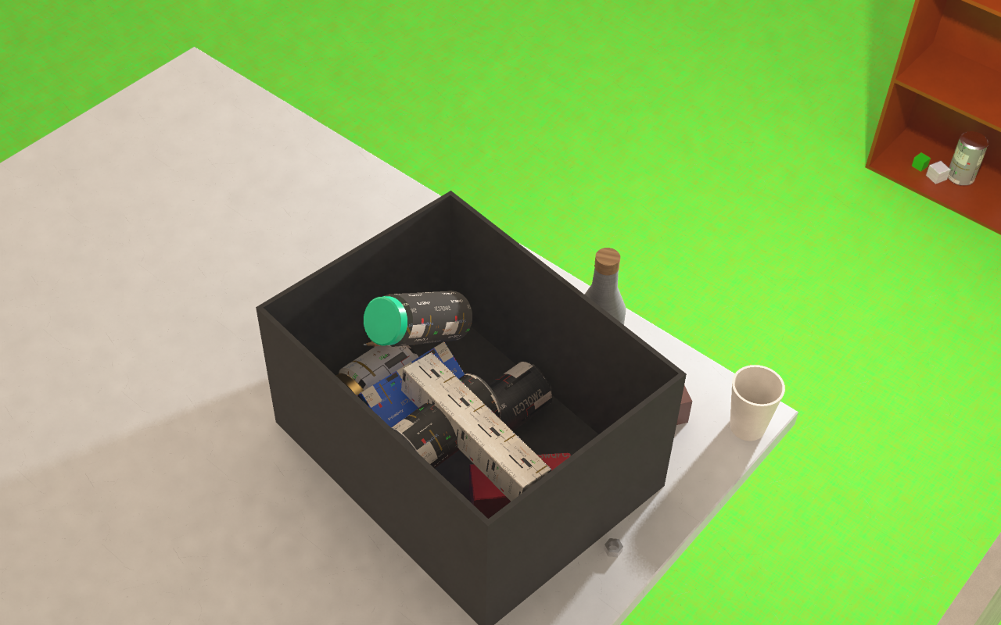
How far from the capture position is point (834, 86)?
11.427 feet

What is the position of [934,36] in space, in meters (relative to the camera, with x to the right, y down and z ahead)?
(1.023, -0.652, 3.139)

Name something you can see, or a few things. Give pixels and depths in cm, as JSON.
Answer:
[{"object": "nut", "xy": [615, 543], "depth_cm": 158.8}, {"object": "jar", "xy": [417, 318], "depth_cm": 150.7}]

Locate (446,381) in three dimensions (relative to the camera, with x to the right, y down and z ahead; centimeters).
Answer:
(-6.2, 7.9, 151.4)

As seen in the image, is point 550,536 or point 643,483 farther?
point 643,483

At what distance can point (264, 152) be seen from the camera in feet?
6.724

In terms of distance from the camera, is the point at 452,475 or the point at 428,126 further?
the point at 428,126

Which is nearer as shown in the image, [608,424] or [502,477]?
[502,477]

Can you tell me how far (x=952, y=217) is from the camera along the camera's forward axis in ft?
10.366

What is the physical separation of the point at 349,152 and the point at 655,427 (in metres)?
0.774

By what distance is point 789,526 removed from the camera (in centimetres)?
257.3

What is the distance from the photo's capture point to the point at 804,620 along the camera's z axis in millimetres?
2437

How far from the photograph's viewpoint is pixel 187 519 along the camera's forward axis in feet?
5.262

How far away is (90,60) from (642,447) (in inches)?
97.06

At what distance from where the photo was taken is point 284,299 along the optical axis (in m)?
1.560

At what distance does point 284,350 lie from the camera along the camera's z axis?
154.2 cm

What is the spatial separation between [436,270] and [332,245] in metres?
0.233

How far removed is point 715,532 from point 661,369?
1133mm
